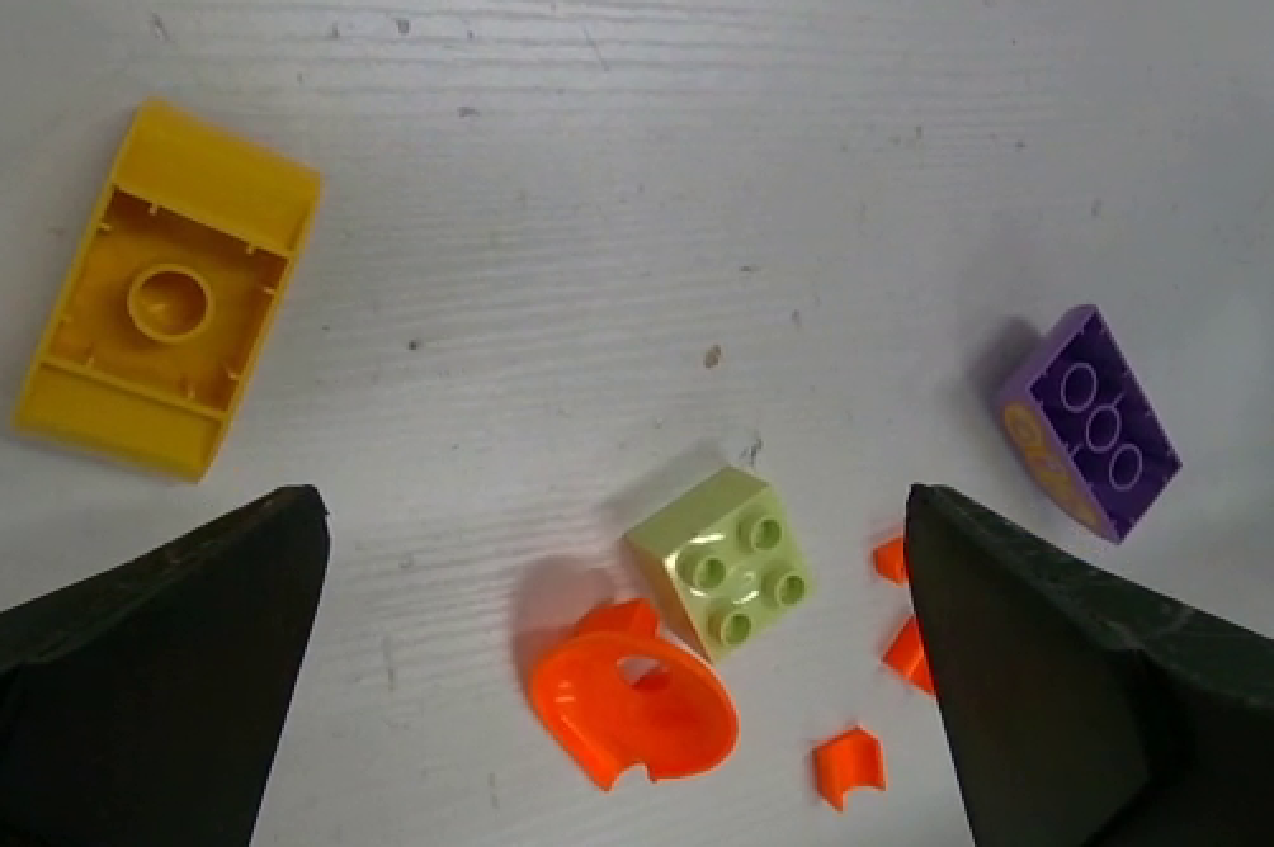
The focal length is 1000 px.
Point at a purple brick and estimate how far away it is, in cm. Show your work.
Pixel: (1077, 417)
Edge pixels: (1026, 464), (1146, 398)
Apparent span = √((1146 - 1026)² + (464 - 398)²) = 137 px
Actual span ≈ 3.7 cm
Distance from the camera = focal length × actual span / apparent span = 1000 × 3.7 / 137 = 27.0 cm
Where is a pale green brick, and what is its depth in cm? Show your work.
Pixel: (722, 561)
Edge pixels: (683, 498), (768, 624)
Apparent span = √((768 - 683)² + (624 - 498)²) = 152 px
Actual span ≈ 3.5 cm
Distance from the camera = focal length × actual span / apparent span = 1000 × 3.5 / 152 = 23.0 cm
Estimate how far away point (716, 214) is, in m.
0.229
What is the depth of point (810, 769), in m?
0.270
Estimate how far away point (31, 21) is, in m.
0.167
